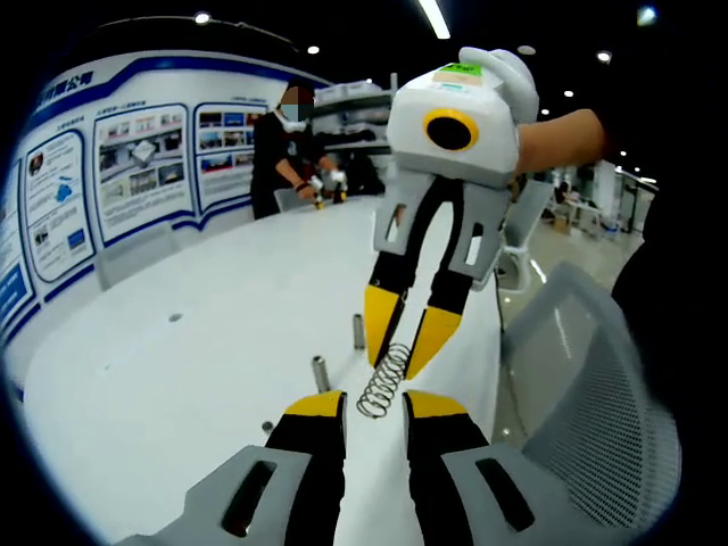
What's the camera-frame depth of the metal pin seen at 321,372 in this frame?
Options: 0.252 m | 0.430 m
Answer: 0.252 m
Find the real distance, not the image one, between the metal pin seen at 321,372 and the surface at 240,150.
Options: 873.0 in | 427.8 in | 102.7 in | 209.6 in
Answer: 102.7 in
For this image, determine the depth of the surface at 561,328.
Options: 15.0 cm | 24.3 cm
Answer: 24.3 cm
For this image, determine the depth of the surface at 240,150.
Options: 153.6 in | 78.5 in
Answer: 78.5 in
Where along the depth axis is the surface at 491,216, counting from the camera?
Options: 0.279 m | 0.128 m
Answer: 0.128 m
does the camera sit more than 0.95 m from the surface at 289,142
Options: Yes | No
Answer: Yes
